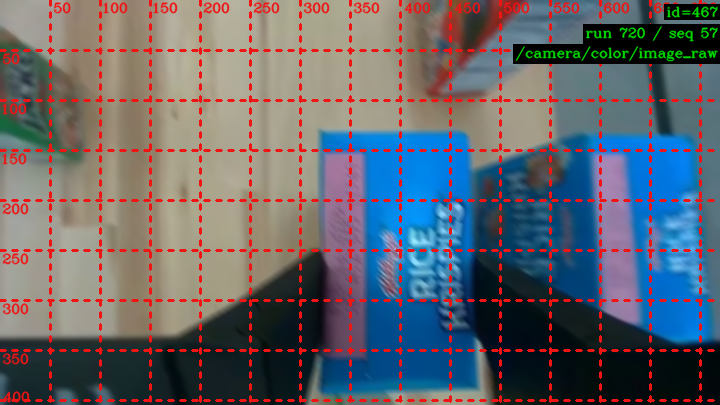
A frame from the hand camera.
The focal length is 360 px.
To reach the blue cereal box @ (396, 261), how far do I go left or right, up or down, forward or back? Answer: 0.2 centimetres to the left; 0.8 centimetres up; 1.2 centimetres back
